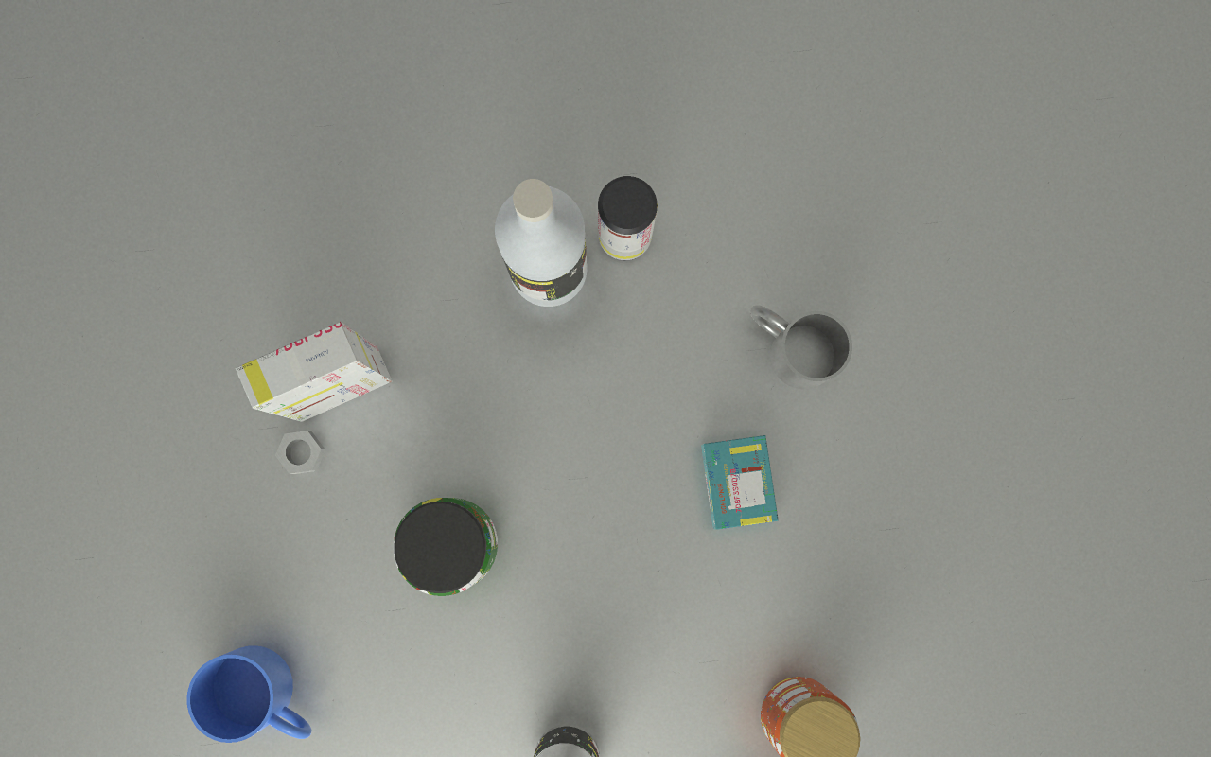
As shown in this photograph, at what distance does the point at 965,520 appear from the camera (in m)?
1.281

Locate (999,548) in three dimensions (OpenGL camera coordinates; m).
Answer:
(0.381, -0.164, -1.279)

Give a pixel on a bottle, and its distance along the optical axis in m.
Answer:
[542,243], 1.076 m

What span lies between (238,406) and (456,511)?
266mm

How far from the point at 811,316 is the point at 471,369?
33.2cm

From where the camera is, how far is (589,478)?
1284 millimetres

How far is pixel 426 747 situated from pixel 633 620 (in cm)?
23.1

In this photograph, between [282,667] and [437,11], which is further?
[437,11]

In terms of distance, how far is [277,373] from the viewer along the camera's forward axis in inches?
43.59

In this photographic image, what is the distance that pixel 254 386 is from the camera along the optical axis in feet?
3.629

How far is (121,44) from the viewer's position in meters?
1.324

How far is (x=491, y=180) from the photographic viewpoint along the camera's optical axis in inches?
51.64

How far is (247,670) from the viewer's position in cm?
126.2

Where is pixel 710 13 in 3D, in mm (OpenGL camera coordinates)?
(106, 366, -1328)

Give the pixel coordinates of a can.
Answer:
(626, 217)

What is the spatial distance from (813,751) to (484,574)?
0.341 meters

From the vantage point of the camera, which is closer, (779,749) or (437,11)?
(779,749)

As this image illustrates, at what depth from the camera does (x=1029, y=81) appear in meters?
1.323

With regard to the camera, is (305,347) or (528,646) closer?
(305,347)
